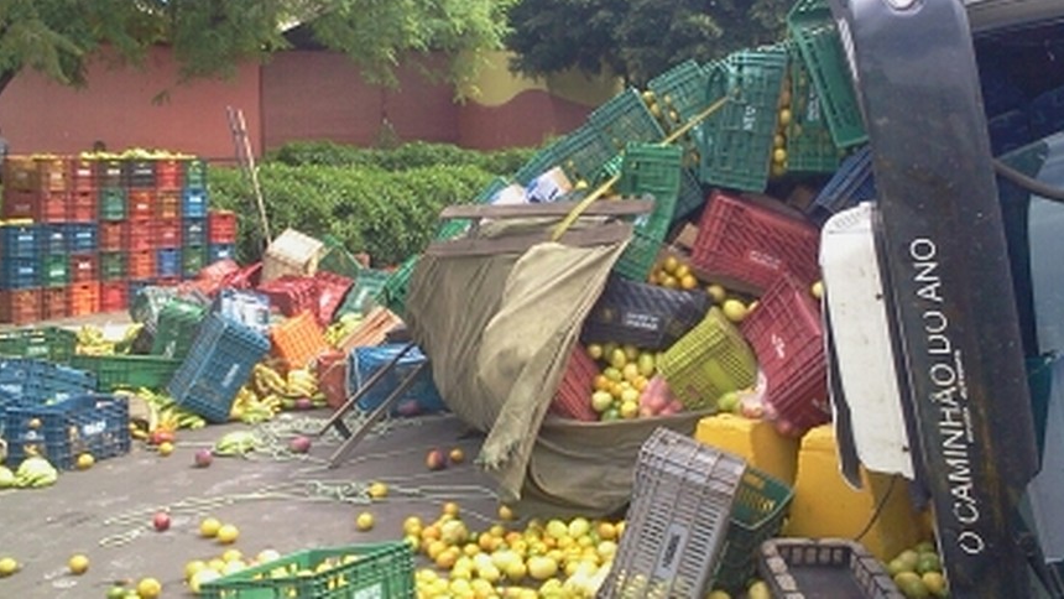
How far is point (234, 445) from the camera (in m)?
8.469
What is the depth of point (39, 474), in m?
7.645
